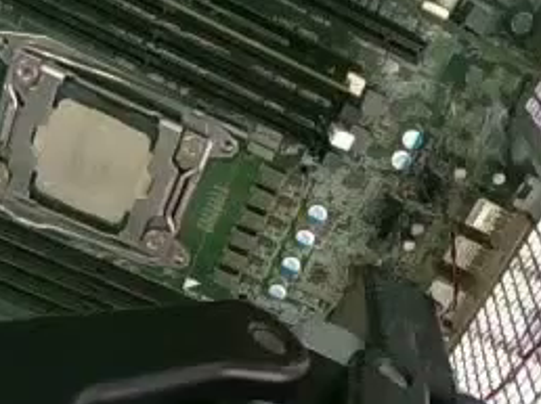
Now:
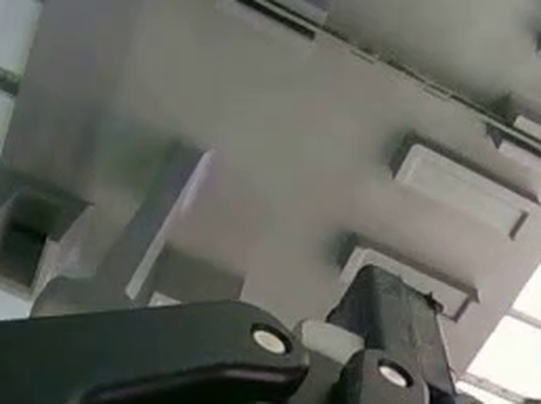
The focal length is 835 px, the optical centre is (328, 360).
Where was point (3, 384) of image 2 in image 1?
on the gripper
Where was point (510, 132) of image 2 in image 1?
out of view
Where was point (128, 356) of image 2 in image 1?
on the gripper
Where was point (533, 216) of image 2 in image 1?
out of view
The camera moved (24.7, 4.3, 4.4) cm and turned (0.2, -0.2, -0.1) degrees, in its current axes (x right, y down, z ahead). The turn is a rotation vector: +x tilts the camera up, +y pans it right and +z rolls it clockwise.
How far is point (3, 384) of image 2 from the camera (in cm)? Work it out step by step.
Same point in image 1: it moves with the camera, so can't triangulate
Depth by eye ≈ 8.6 cm
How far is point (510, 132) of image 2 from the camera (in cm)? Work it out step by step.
Same point in image 1: out of view, so can't triangulate
Depth by eye ≈ 30.0 cm
